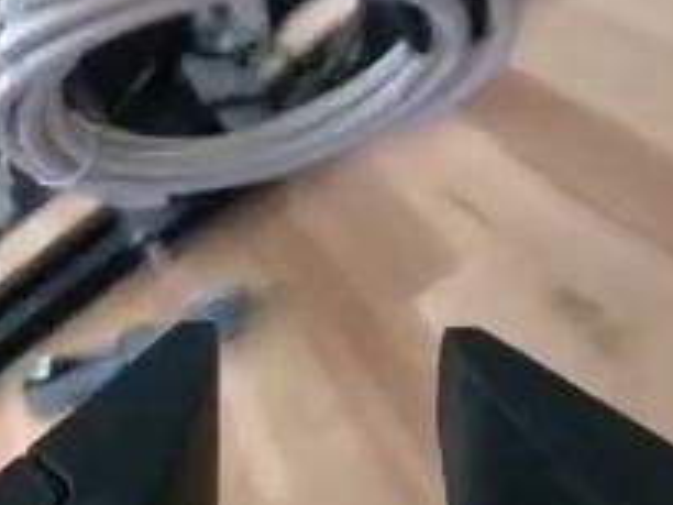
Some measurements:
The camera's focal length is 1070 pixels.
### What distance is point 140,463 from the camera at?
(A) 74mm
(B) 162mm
(A) 74mm

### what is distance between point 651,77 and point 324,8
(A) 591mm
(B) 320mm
(B) 320mm

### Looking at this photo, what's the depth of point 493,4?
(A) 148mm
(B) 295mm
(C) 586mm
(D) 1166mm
(B) 295mm

